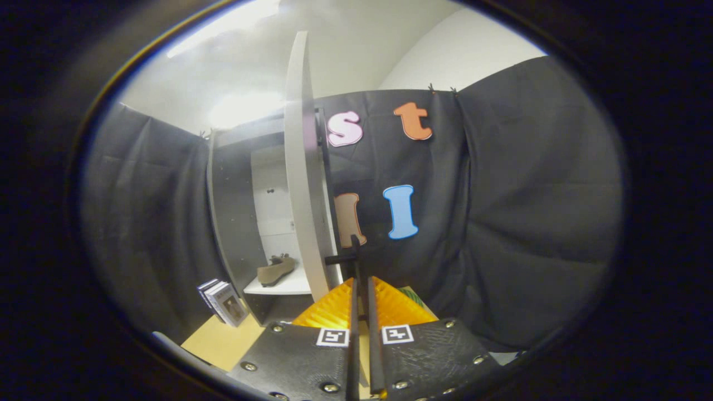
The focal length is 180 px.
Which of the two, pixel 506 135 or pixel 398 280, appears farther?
pixel 398 280

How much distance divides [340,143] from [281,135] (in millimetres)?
426

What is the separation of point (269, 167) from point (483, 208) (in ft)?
3.538

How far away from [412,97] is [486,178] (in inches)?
27.36

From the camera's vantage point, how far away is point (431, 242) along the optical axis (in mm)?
942

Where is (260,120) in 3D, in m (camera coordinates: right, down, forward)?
(-0.327, -0.329, 0.465)

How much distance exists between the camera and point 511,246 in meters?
0.618

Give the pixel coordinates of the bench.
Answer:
(220, 343)

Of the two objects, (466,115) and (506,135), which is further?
(466,115)

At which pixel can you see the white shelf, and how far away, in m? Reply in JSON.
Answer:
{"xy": [281, 286], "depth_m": 0.515}

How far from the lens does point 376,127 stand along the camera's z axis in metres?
0.920

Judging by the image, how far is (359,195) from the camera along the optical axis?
939 millimetres

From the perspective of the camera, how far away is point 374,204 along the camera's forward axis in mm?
940

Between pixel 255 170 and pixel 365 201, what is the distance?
57.1cm

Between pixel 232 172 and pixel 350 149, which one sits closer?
pixel 232 172

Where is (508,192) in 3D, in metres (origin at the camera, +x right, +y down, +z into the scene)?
(0.676, -0.078, 0.636)

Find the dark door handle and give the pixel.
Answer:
(345, 258)

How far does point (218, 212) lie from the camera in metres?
0.433

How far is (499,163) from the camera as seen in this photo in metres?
0.659

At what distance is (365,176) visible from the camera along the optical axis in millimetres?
933
